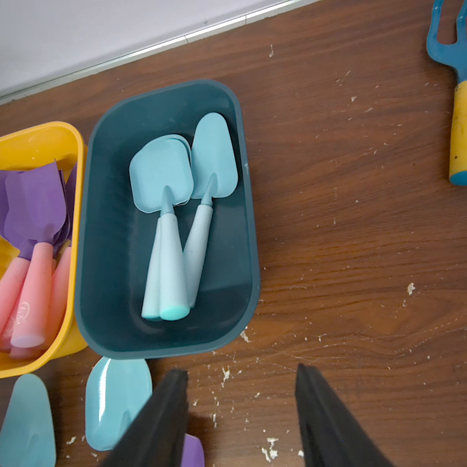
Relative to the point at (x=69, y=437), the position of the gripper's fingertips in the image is higher.
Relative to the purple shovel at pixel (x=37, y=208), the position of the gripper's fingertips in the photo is lower.
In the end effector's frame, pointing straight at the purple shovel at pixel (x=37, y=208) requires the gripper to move down.
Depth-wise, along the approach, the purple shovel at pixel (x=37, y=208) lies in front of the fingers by 0.239 metres.
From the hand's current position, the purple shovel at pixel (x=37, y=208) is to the left.
